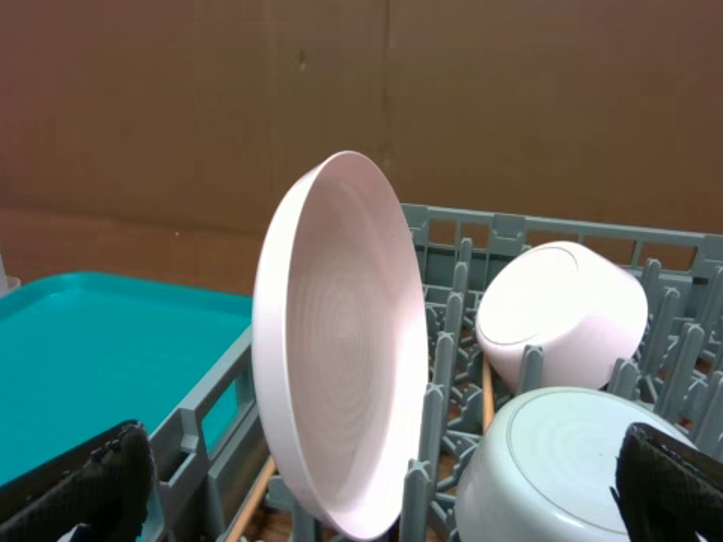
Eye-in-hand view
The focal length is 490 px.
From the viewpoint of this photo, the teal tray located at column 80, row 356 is 16.6 in away.
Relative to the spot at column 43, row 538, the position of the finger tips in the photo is higher.
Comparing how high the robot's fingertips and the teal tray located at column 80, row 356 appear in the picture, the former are lower.
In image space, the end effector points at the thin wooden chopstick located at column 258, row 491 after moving down.
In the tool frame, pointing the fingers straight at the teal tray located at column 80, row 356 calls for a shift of 10.4 in left and 6.8 in down.
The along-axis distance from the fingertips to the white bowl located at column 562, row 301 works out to 7.8 in.
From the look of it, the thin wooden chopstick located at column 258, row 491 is 11.1 in from the camera.
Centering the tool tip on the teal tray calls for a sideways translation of 10.4 in left.
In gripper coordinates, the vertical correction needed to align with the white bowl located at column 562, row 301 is 2.9 in down.
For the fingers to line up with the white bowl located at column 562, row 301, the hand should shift 4.4 in right.
